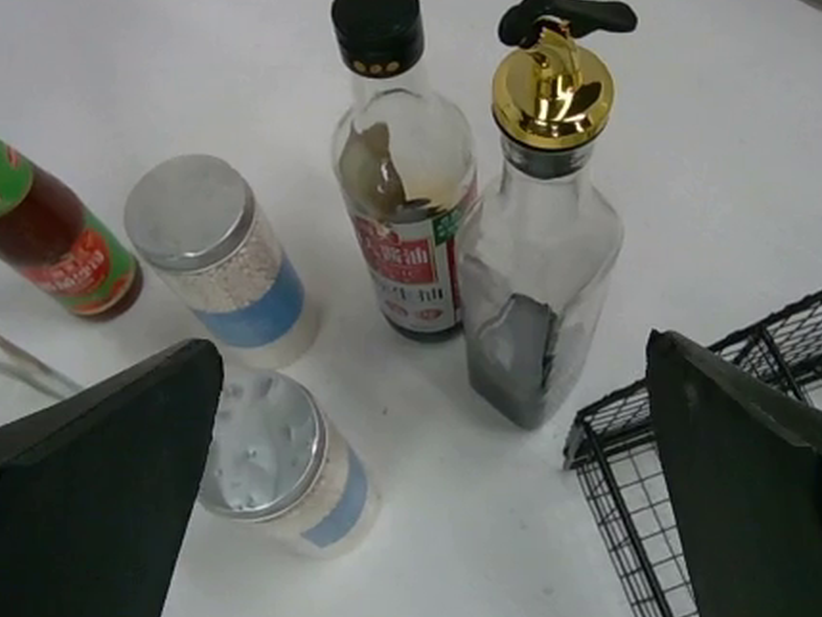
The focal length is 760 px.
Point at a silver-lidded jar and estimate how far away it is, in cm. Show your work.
Position in the image: (196, 223)
Endpoints: (184, 300), (267, 223)
Size in the image = √((267 − 184)² + (300 − 223)²) = 113 px
Actual size ≈ 5.4 cm
Distance from the camera = focal length × actual size ÷ size in the image = 760 × 5.4 ÷ 113 = 36.3 cm
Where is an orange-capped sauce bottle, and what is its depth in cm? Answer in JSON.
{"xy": [18, 207], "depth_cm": 37.6}
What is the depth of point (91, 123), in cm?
55.6
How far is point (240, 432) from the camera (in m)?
0.294
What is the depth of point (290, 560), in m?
0.411
